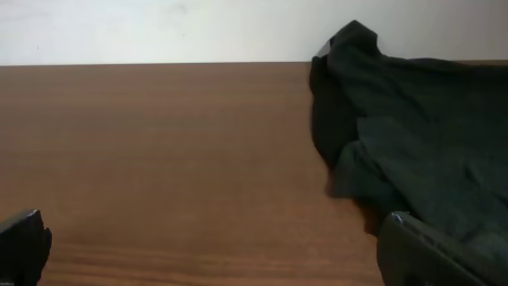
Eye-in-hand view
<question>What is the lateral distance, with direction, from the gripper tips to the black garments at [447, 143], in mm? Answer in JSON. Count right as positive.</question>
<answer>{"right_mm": 238}</answer>
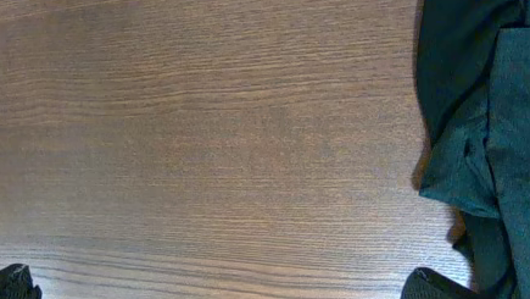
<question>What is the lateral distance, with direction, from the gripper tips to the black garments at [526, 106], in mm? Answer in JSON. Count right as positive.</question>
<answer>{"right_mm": 210}</answer>
